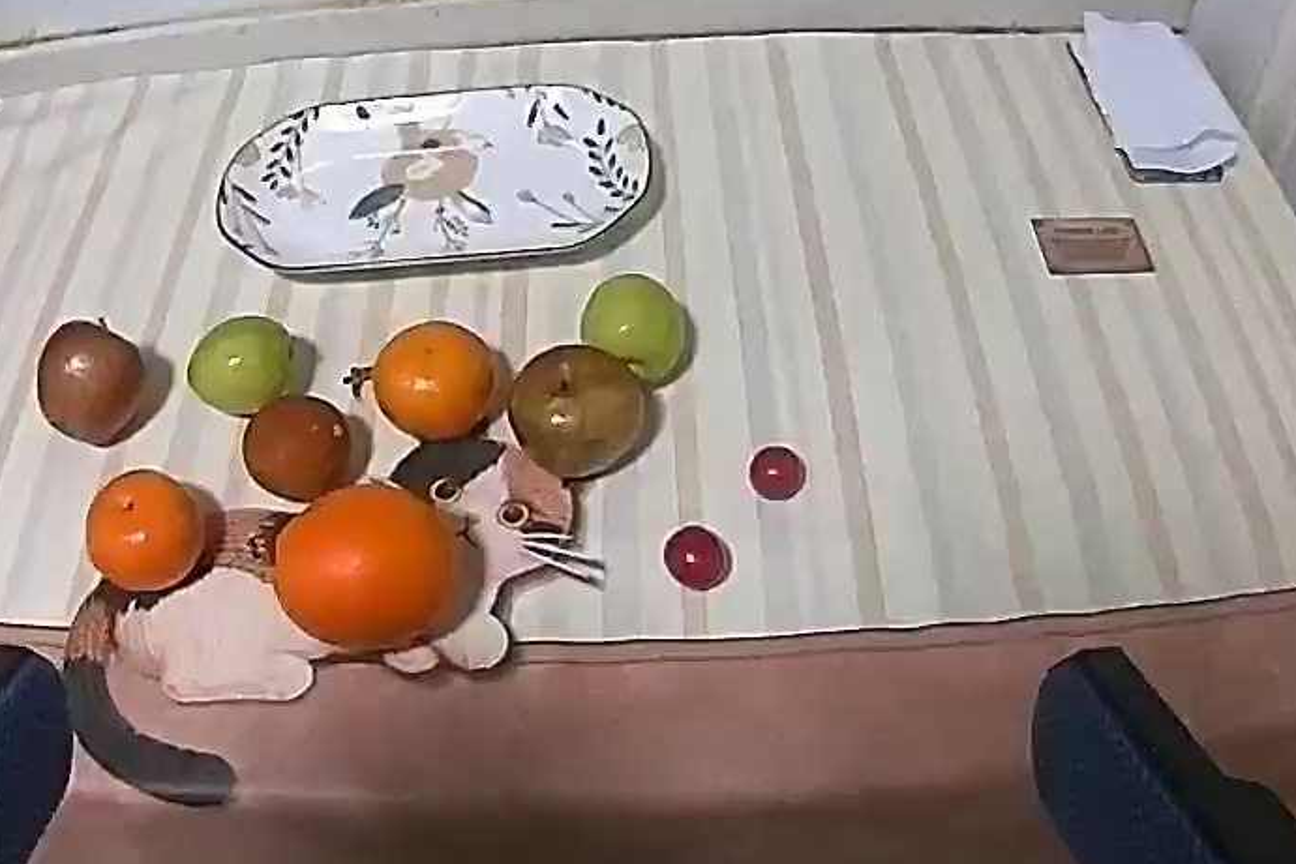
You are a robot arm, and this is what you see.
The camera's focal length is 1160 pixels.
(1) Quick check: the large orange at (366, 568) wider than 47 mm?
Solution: Yes.
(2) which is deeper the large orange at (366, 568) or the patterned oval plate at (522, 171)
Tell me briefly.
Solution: The patterned oval plate is the more distant one.
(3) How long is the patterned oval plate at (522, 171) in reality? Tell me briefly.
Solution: around 279 mm
